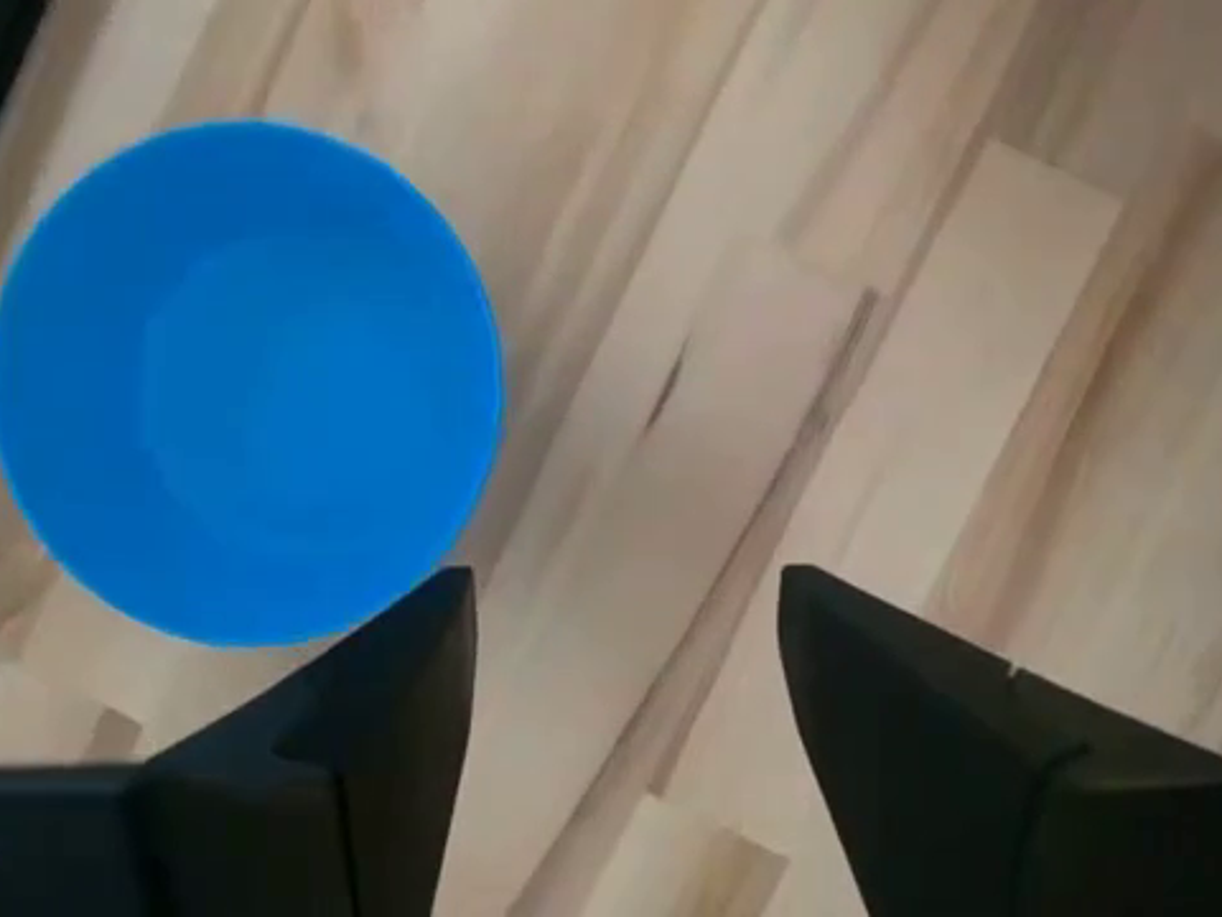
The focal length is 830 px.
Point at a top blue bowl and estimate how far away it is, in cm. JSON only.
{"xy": [243, 347], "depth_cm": 21.5}
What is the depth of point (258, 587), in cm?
19.9
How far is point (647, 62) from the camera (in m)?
0.22
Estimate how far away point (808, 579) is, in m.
0.10
